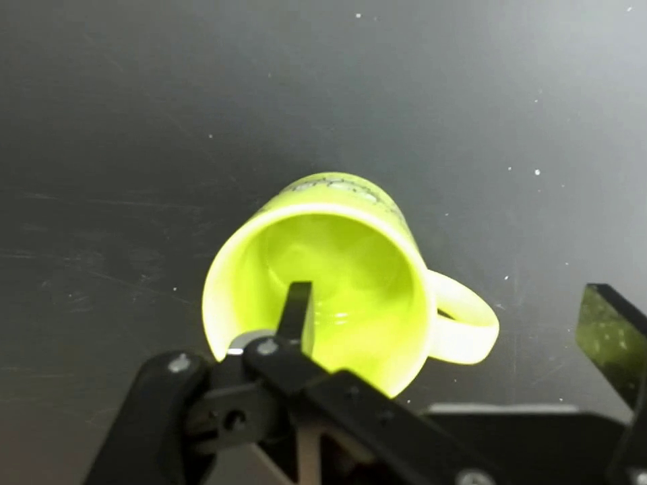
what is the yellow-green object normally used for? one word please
drinking

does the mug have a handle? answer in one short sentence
yes, the mug has a handle on its side.

Estimate how far from the lens the cup near (360, 269) is.
249 millimeters

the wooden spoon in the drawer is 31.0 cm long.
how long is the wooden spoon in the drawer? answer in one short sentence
the wooden spoon is 31.0 cm long.

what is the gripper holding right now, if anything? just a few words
nothing, the jaws are open

